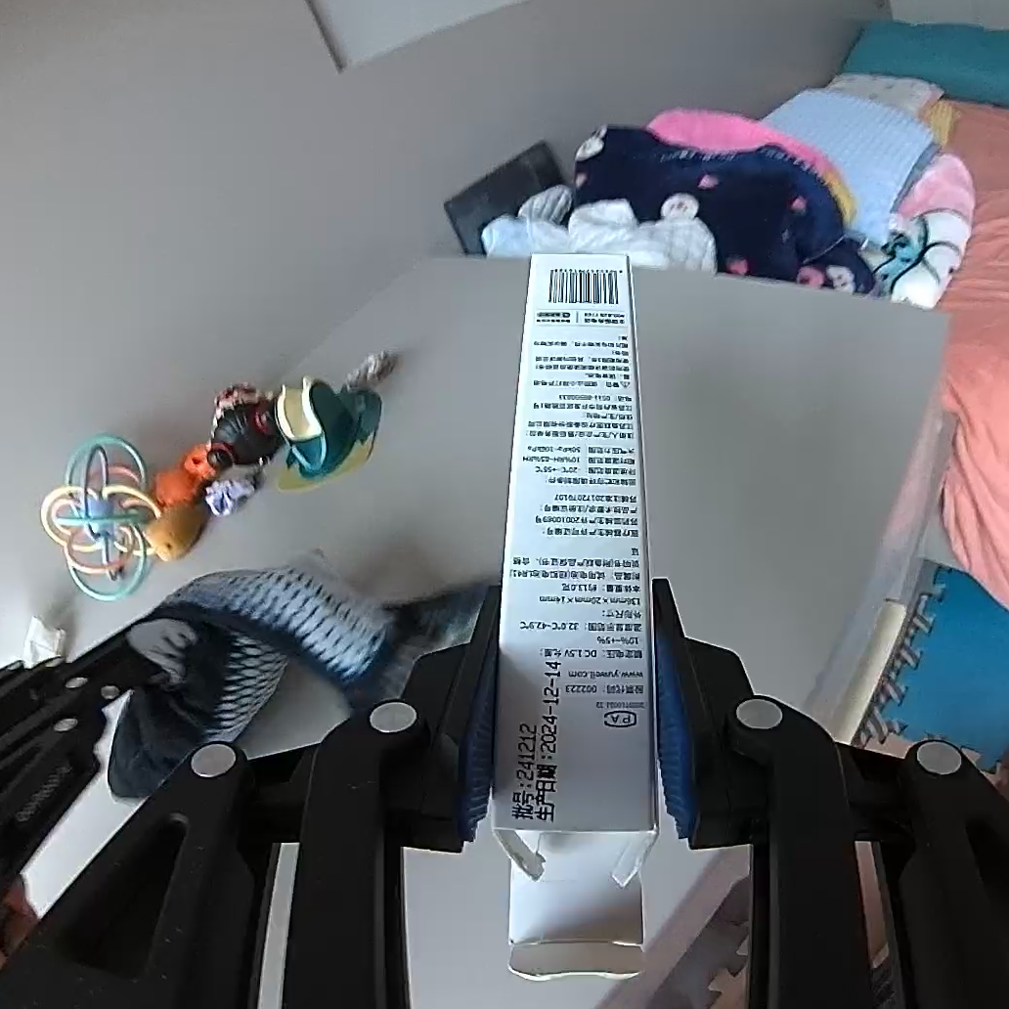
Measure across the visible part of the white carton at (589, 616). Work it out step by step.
Real size ≈ 2.6 cm
Endpoints: (501, 616), (649, 616)
Apparent size = 649 - 501 = 148 px
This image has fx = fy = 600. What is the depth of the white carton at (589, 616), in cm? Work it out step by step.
Depth = focal length * real size / apparent size = 600 * 2.6 / 148 = 10.5 cm
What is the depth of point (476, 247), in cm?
61.0
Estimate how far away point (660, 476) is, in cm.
27.9
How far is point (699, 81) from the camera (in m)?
0.840
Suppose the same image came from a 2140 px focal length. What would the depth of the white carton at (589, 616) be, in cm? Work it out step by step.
Depth = focal length * real size / apparent size = 2140 * 2.6 / 148 = 37.6 cm
